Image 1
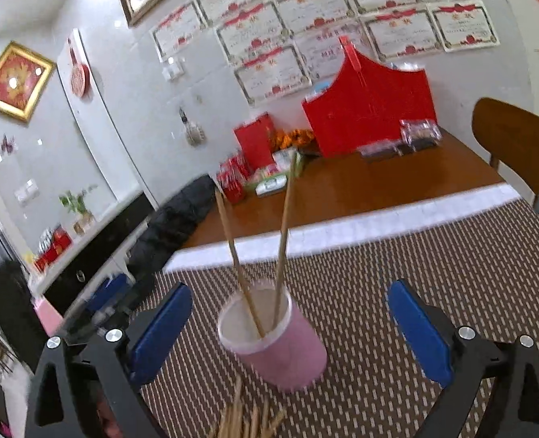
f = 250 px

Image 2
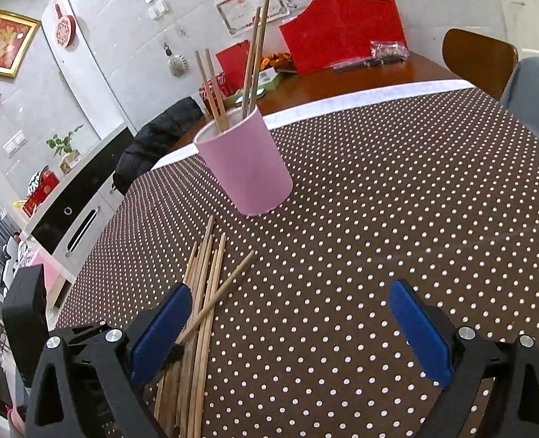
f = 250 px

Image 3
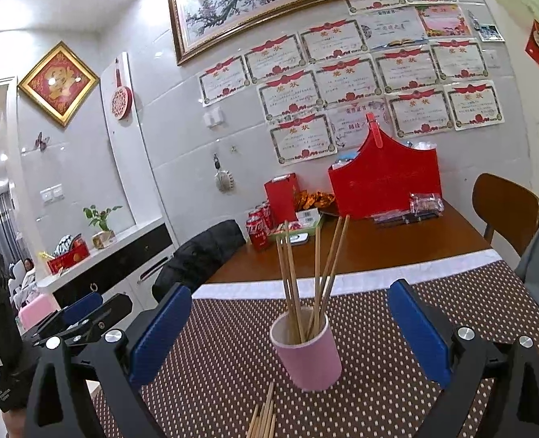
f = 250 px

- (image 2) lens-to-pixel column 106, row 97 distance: 1.131 m.
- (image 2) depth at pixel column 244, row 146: 0.239 m.
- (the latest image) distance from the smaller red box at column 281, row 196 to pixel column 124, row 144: 1.177 m.
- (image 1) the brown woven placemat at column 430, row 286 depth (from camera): 0.253 m.
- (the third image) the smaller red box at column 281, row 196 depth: 1.012 m.
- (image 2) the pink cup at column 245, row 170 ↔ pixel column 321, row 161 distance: 0.110 m.
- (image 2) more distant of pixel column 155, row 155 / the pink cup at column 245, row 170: Pixel column 155, row 155.
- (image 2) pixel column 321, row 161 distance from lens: 0.310 m.
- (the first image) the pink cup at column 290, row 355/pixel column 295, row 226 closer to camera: The pink cup at column 290, row 355.
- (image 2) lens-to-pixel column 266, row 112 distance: 0.564 m.
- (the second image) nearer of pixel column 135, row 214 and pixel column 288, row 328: Pixel column 288, row 328.
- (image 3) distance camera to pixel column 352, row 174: 0.822 m.
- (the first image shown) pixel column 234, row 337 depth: 0.225 m.
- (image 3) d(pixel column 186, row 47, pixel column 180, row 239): 1.147 m.
